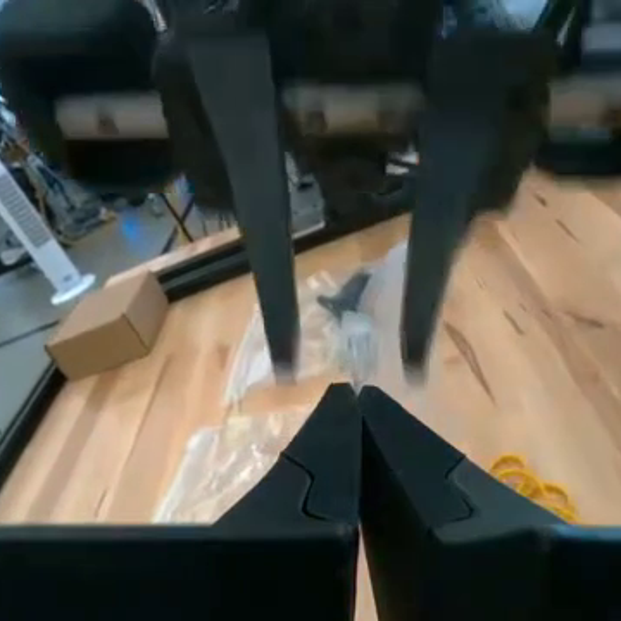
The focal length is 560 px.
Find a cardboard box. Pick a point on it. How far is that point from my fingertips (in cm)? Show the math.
Where the fingertips would meet: at (361, 413), depth ≈ 11.0 cm
Cardboard box: at (104, 337), depth ≈ 59.2 cm
Forward = object depth − fingertip depth = 59.2 − 11.0 = 48.2 cm
Right of the fingertips ≈ -22.8 cm
Down from the fingertips ≈ 0.4 cm
Distance = √(forward² + right² + down²) = √(48.2² + (-22.8)² + 0.4²) = 53.3 cm
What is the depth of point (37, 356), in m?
2.782
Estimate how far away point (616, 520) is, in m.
0.260
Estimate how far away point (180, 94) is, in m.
0.139
